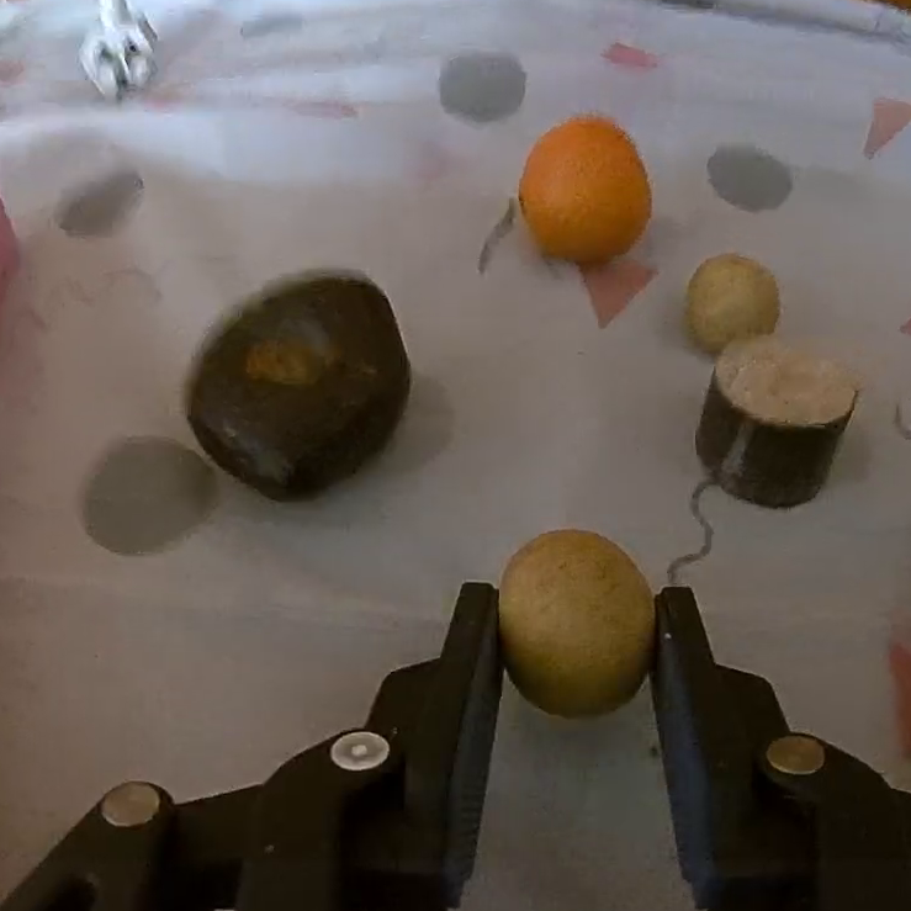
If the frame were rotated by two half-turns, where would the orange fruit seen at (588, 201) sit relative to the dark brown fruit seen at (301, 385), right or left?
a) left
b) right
b
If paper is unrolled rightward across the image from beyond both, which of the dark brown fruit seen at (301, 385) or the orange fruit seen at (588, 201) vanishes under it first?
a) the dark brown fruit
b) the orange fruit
a
